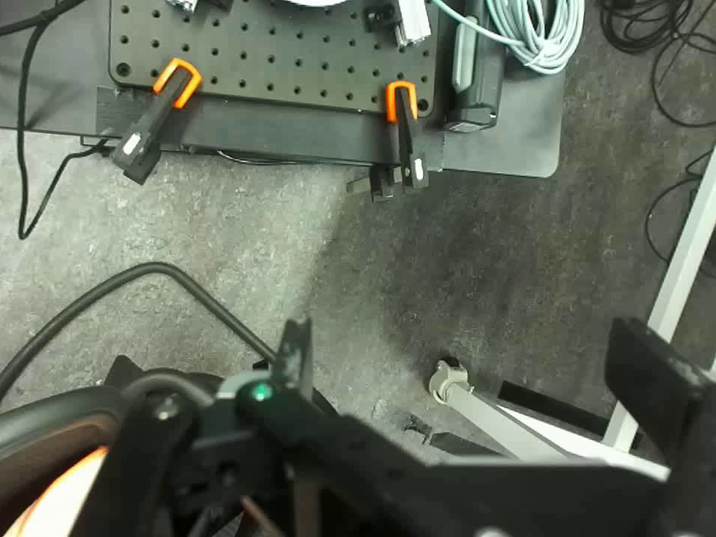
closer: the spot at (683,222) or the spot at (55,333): The spot at (55,333)
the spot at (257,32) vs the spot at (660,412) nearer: The spot at (660,412)
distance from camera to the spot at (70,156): 115.4cm
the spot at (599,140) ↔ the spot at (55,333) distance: 141.8cm
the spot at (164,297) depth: 121.7cm
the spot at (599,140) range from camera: 148.2cm
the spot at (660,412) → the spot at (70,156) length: 125.8cm
